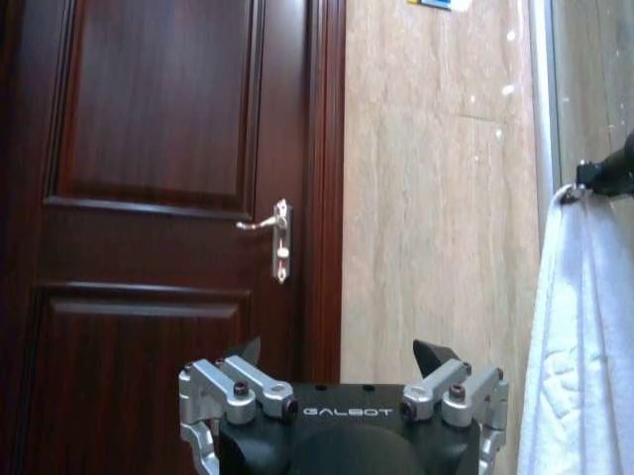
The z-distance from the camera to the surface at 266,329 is 29 inches.
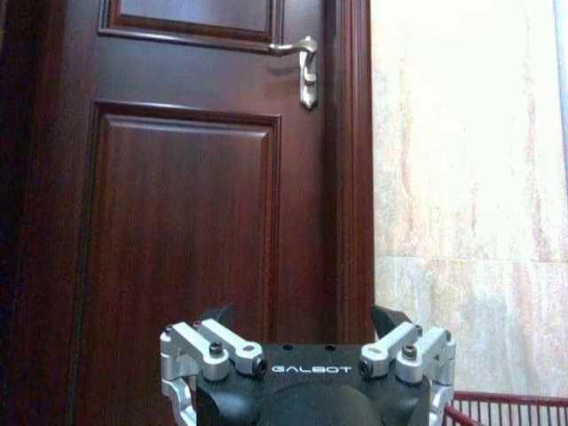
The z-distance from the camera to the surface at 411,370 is 5 inches.
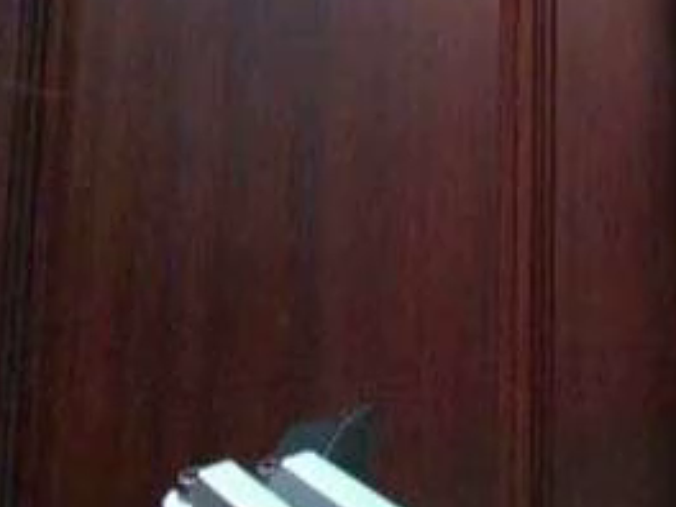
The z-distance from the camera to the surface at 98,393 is 28 inches.
